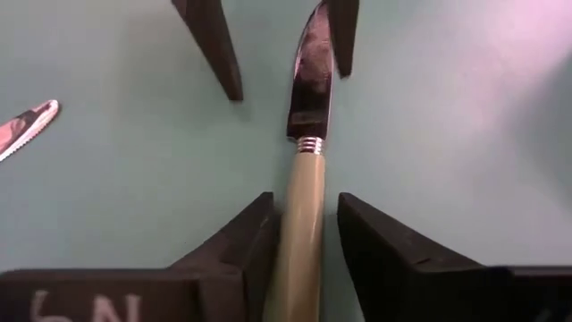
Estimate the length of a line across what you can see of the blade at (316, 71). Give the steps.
Physical size ≈ 1.5 cm
Endpoints: (295, 69), (331, 73)
Size in pixels = √((331 − 295)² + (73 − 69)²) = 36 px
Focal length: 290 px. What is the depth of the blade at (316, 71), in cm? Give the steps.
Depth = focal length × physical size ÷ size in pixels = 290 × 1.5 ÷ 36 = 12.1 cm
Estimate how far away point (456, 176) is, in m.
0.098
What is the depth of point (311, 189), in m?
0.097
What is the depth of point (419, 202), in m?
0.094
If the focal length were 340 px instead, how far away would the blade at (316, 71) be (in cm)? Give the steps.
Depth = focal length × physical size ÷ size in pixels = 340 × 1.5 ÷ 36 = 14.2 cm
